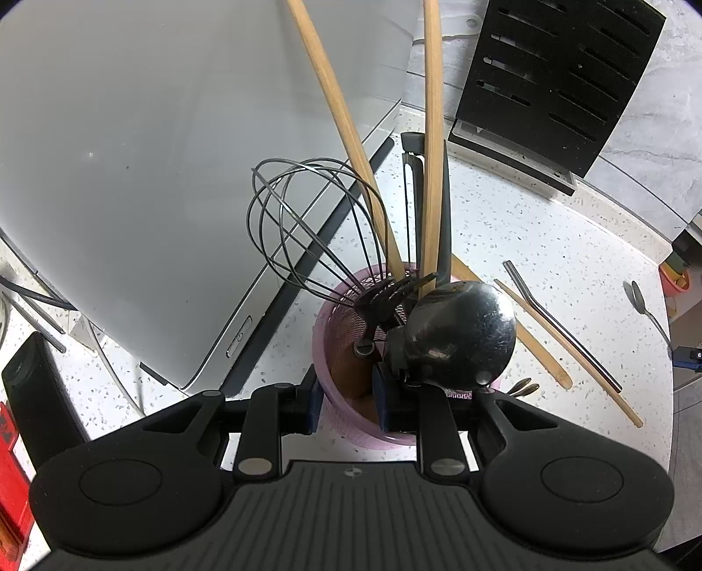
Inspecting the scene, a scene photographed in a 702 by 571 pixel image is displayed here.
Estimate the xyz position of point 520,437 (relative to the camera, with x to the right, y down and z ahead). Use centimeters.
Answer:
(3.7, 3.2, 6.0)

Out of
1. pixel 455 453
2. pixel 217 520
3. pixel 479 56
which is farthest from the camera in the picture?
pixel 479 56

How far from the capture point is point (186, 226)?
103 millimetres

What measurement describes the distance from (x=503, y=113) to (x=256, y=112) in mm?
250

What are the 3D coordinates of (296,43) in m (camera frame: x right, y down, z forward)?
(-0.023, -0.104, 0.106)

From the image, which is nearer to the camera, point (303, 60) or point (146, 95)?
point (146, 95)

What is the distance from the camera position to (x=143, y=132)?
2.62 inches

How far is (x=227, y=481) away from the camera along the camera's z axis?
0.052 meters

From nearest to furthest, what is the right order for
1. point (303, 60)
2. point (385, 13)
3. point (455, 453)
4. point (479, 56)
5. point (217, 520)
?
1. point (217, 520)
2. point (455, 453)
3. point (303, 60)
4. point (385, 13)
5. point (479, 56)

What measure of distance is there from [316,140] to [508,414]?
0.544ft

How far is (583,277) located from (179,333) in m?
0.352

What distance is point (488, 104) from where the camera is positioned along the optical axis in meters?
0.250

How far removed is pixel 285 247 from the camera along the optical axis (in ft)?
0.640

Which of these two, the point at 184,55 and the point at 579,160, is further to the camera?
the point at 579,160

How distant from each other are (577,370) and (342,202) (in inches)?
10.17

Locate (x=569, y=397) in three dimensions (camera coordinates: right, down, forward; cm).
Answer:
(17.9, 8.6, 21.5)

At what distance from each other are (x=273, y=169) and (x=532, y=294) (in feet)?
0.783

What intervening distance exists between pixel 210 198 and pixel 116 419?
0.183m

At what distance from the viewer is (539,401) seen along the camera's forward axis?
0.699 ft

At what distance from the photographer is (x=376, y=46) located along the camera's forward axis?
0.181 m

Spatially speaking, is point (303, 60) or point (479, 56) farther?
point (479, 56)

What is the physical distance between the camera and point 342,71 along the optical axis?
0.157 m

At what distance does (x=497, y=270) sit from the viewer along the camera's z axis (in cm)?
26.9
